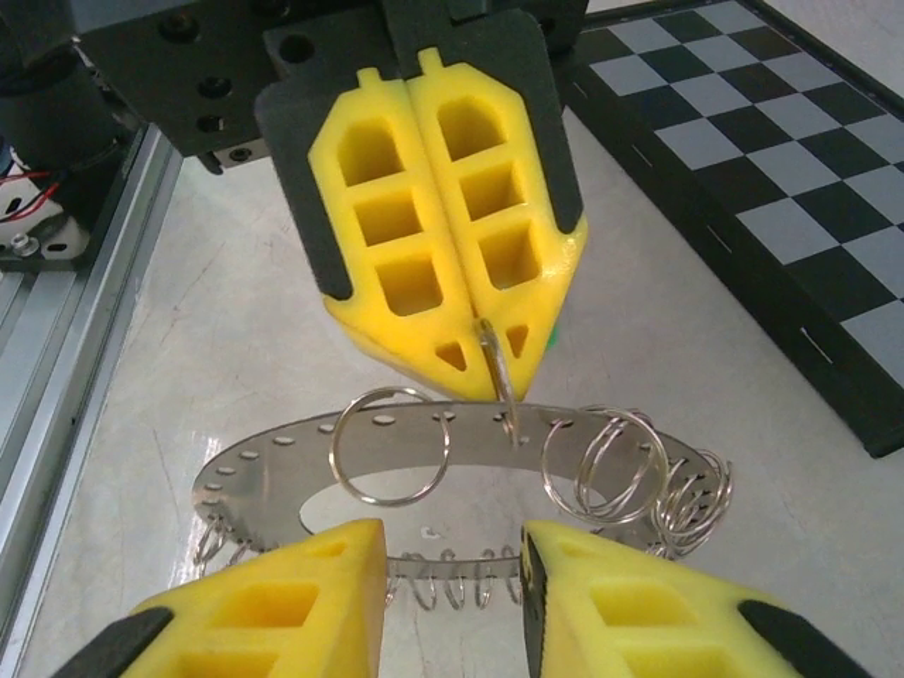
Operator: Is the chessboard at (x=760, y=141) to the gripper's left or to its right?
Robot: Right.
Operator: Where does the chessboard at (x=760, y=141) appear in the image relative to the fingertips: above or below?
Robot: Above.
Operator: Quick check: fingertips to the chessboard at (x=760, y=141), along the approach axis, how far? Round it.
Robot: About 30 cm.
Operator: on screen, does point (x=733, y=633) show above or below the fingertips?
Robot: Below.
